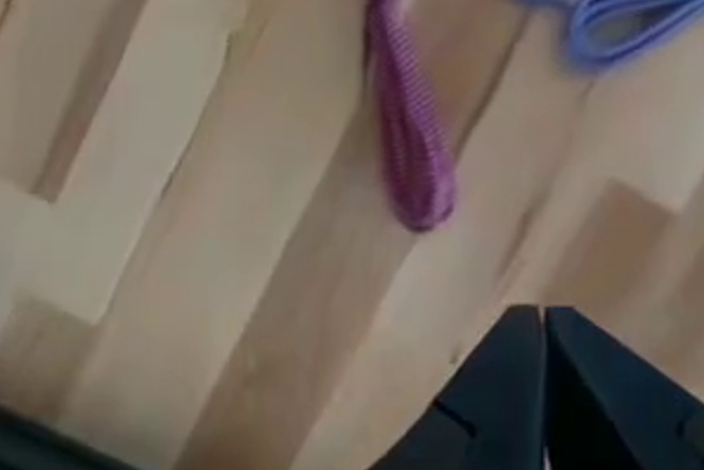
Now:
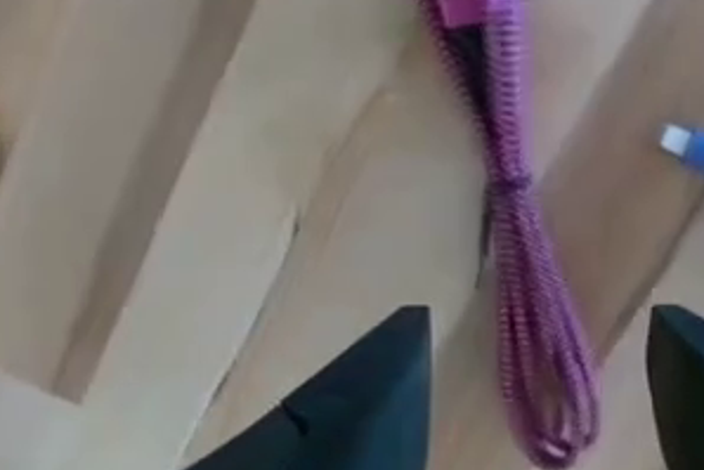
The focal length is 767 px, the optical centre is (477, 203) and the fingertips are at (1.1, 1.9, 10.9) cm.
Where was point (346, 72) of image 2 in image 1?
out of view
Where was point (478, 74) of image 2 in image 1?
out of view
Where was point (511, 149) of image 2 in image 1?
out of view
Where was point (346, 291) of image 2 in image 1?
[265, 103]
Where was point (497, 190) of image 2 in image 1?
[371, 9]
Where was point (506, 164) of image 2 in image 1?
out of view
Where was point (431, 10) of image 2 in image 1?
out of view
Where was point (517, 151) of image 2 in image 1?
out of view
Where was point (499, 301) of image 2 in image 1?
[377, 100]
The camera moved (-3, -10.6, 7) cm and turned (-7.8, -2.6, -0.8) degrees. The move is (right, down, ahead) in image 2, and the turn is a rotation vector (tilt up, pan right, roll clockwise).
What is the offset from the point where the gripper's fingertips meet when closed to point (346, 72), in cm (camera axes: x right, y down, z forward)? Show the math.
In image 1: out of view, so can't triangulate
Estimated depth ≈ 20.2 cm
Right of the camera = (x - centre x) * depth / focal length = (346 - 477) * 20.2 / 767 = -3.5 cm
Down from the camera = (y - centre y) * depth / focal length = (72 - 203) * 20.2 / 767 = -3.5 cm
Offset = (right, down, depth) - fingertips = (-3.5, -3.5, 20.2) - (1.1, 1.9, 10.9) = (-4.6, -5.4, 9.3) cm
Would the fingertips close on that exact spot? no
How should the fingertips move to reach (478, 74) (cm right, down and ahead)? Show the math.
In image 1: out of view, so can't triangulate
Estimated depth ≈ 18.7 cm
Right of the camera = (x - centre x) * depth / focal length = (478 - 477) * 18.7 / 767 = 0.0 cm
Down from the camera = (y - centre y) * depth / focal length = (74 - 203) * 18.7 / 767 = -3.1 cm
Offset = (right, down, depth) - fingertips = (0.0, -3.1, 18.7) - (1.1, 1.9, 10.9) = (-1.1, -5.0, 7.8) cm
Would the fingertips close on that exact spot? no
